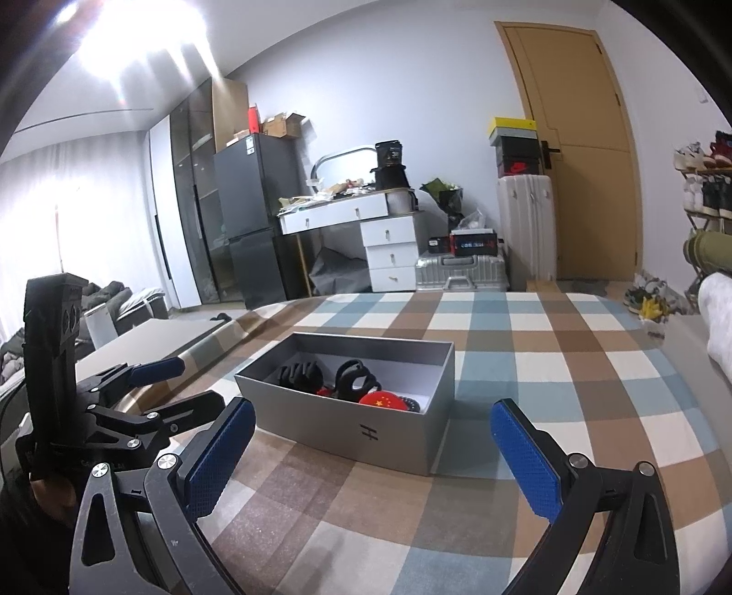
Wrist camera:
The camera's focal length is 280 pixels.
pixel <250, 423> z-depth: 9.9cm
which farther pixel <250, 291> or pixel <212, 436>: pixel <250, 291>
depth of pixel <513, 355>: 31.5cm
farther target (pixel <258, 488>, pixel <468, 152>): pixel <468, 152>
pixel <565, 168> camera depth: 144.7cm
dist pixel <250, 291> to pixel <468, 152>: 202.6cm
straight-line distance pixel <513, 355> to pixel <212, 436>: 32.7cm
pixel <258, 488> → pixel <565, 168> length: 226.6cm
